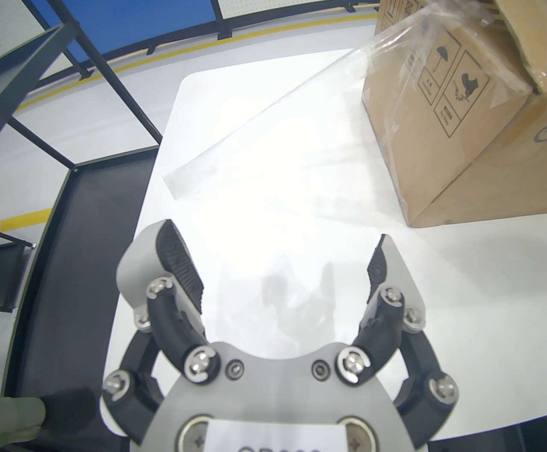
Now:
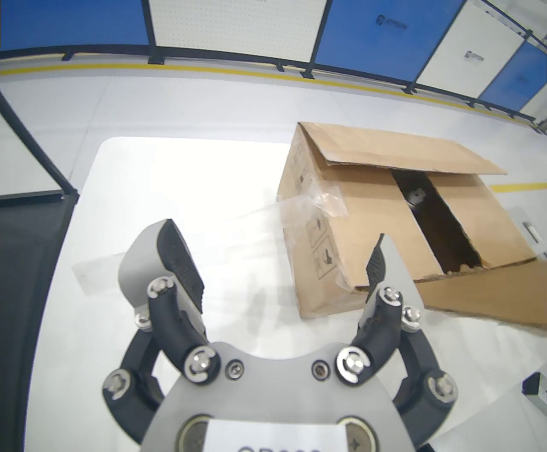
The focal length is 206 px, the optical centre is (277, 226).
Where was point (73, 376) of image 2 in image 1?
hidden
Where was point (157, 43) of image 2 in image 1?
[223, 16]
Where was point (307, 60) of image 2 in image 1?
out of view
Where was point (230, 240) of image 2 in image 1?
[310, 146]
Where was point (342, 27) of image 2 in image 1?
out of view
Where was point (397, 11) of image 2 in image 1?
out of view
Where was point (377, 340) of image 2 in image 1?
on the gripper
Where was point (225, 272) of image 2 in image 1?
[306, 176]
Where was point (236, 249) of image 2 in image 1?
[318, 154]
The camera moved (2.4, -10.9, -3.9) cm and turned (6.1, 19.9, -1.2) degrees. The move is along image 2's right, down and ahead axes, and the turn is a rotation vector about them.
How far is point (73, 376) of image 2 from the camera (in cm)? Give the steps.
In image 1: hidden, so can't triangulate
Depth by eye ≈ 21.8 cm
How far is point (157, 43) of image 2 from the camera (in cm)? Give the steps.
In image 1: (223, 16)
Lens distortion: too large to triangulate
Depth by eye ≈ 165.9 cm
